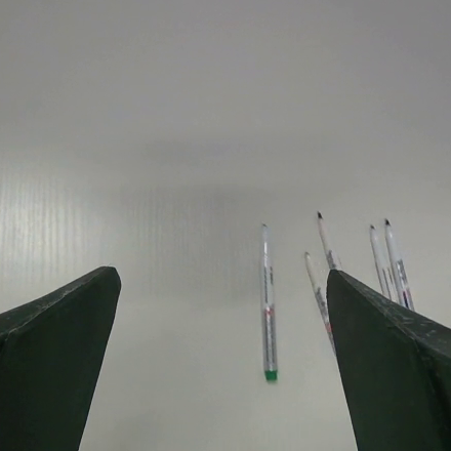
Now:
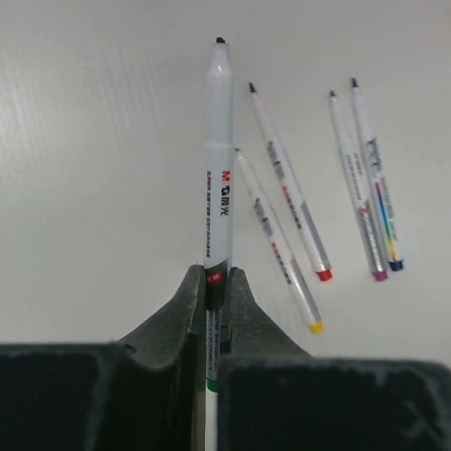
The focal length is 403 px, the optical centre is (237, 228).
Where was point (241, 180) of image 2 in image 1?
[306, 273]
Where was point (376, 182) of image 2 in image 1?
[403, 291]
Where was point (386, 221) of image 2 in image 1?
hidden
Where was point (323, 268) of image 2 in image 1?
hidden
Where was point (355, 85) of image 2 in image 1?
[387, 224]
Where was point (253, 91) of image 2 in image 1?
[320, 217]
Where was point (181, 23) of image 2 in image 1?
[279, 170]
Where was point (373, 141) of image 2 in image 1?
[400, 262]
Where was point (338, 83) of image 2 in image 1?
[376, 221]
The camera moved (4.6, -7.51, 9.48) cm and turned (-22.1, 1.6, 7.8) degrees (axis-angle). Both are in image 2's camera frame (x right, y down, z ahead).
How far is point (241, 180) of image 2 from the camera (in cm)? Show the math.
In image 1: (306, 273)
Lens distortion: small
With the camera's turn undone = (306, 273) rotated by (22.1, -1.6, -7.8) degrees = (291, 106)
Disparity in y = 106 - 180 = -74 px
Pixels from centre = 106 - 228 = -122 px
Depth = (focal length · move down - pixels from centre · move ahead) / disparity = (403 · (-7.51) - (-122) · 9.48) / (-74) = (-3026.53 - (-1156.56)) / (-74) = -1869.97 / (-74) = 25.3 cm
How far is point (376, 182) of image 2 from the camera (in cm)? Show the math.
In image 1: (403, 291)
Lens distortion: small
With the camera's turn undone = (403, 291) rotated by (22.1, -1.6, -7.8) degrees = (390, 111)
Disparity in y = 111 - 182 = -71 px
Pixels from centre = 111 - 228 = -117 px
Depth = (focal length · move down - pixels from centre · move ahead) / disparity = (403 · (-7.51) - (-117) · 9.48) / (-71) = (-3026.53 - (-1109.16)) / (-71) = -1917.37 / (-71) = 27.0 cm
